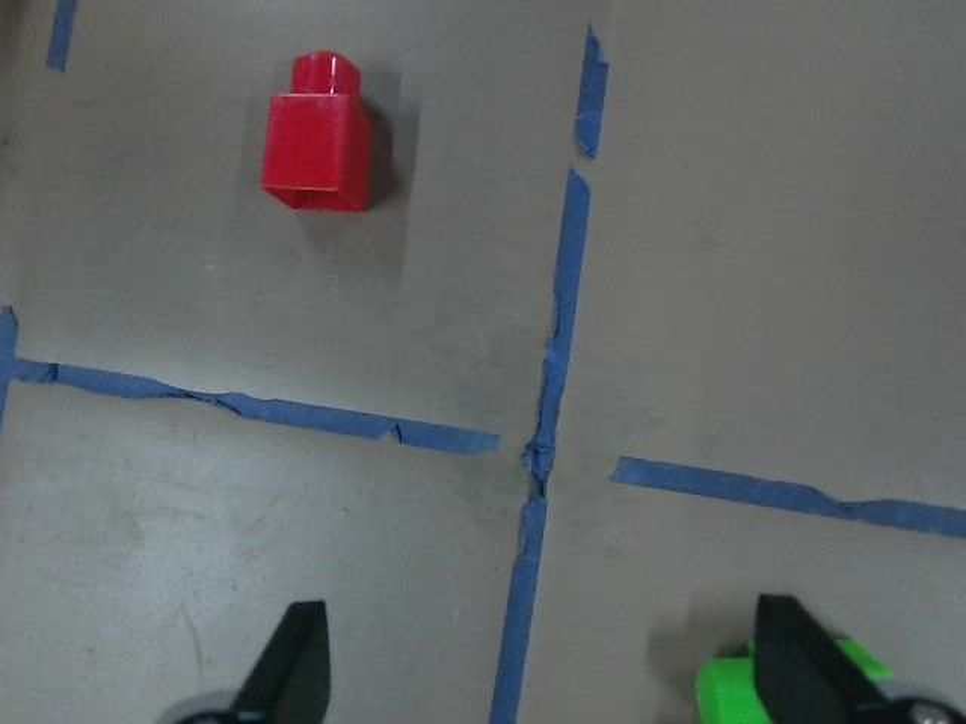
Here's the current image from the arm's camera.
In this camera frame, the fingers aim at the red block once they move up.
The approach-axis offset between the TCP and the red block is 11.5 cm.
Measured sideways from the fingers, the position of the red block is 7.3 cm left.
